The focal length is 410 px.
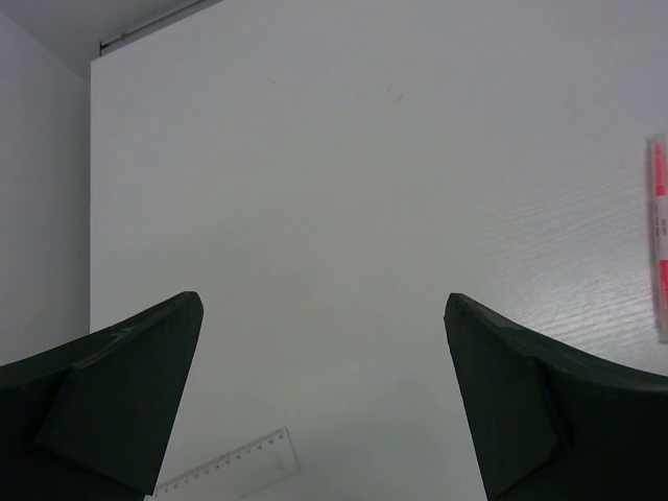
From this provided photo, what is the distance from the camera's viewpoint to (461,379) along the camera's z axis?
0.131 meters

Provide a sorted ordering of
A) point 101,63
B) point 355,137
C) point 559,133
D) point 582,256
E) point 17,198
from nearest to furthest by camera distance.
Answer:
point 582,256
point 559,133
point 355,137
point 17,198
point 101,63

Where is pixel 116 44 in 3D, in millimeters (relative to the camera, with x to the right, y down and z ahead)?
(-301, -289, 550)

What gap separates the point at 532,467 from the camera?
83 millimetres

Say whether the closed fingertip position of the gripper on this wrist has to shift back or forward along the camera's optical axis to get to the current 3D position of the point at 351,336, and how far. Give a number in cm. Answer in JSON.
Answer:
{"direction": "forward", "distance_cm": 17.8}

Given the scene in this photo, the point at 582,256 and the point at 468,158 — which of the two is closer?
the point at 582,256

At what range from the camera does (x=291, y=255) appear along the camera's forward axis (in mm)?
364

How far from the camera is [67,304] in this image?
49.8 centimetres

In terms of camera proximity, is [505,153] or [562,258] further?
[505,153]

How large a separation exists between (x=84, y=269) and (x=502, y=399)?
57.4 cm

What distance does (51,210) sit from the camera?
513 millimetres

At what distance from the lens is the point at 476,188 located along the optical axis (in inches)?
13.18

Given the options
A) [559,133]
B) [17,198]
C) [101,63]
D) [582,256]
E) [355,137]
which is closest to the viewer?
[582,256]

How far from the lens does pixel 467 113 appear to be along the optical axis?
0.358 meters

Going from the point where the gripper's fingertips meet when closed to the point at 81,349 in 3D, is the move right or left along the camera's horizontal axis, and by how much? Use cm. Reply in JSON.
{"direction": "left", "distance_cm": 5.2}

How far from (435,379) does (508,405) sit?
0.215 metres

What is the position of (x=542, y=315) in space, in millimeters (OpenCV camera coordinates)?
(149, 43, 293)

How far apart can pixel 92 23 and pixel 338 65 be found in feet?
1.258

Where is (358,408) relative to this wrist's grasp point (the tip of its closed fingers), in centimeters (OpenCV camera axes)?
(2.2, 10.0, 16.0)

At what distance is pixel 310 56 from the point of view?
1.399 ft

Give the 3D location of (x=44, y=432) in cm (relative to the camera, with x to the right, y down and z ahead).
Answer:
(-5.2, 3.1, 7.1)

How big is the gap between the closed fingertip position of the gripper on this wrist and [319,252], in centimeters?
20.9

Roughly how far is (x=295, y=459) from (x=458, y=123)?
30.9 cm

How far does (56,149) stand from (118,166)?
0.547ft

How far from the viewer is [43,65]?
564 millimetres

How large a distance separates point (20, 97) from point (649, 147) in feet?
2.256

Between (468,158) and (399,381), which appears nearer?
(399,381)
